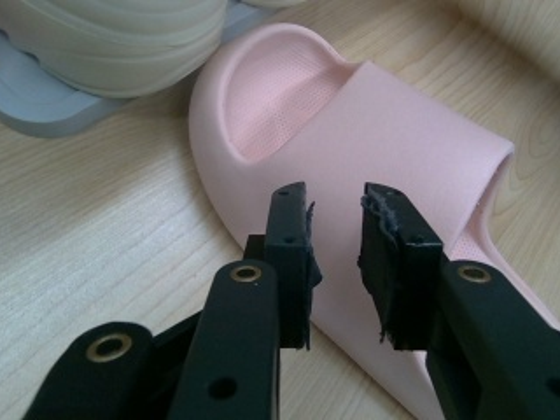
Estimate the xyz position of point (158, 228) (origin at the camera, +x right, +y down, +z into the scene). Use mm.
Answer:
(-54, 8, 172)

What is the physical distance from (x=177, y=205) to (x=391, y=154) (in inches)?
3.87

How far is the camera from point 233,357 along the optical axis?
5.5 cm

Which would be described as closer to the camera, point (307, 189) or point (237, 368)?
point (237, 368)

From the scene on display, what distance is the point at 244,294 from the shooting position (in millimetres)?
69

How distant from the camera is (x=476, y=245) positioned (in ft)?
0.612

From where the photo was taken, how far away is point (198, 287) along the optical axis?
0.167 meters

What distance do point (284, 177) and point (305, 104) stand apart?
0.062 metres

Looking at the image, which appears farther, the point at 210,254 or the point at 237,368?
the point at 210,254

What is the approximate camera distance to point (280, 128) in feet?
0.613

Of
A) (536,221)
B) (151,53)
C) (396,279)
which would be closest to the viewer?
(396,279)

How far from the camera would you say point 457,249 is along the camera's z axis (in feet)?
0.608

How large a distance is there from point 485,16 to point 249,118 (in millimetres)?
282

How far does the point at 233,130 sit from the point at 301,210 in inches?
3.43

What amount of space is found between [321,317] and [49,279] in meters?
0.110

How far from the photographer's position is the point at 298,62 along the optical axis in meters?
0.192

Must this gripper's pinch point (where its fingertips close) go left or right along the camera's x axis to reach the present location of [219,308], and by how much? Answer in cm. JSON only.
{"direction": "left", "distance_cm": 2.5}

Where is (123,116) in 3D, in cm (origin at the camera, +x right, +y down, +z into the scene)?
(-7.5, -4.5, 18.6)

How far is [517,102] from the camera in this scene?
0.972 feet

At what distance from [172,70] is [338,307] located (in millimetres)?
121

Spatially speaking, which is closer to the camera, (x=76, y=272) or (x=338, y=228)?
(x=338, y=228)

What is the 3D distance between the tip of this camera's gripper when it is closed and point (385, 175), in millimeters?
37

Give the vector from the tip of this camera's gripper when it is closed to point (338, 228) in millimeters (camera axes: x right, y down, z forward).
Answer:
(5, 4, 20)

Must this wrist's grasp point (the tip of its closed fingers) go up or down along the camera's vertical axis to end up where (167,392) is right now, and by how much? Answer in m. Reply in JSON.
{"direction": "down", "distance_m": 0.028}

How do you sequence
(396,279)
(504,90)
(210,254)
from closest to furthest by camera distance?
1. (396,279)
2. (210,254)
3. (504,90)

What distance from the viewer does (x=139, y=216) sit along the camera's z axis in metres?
0.171

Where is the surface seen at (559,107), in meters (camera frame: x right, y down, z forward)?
(0.241, -0.088, 0.314)
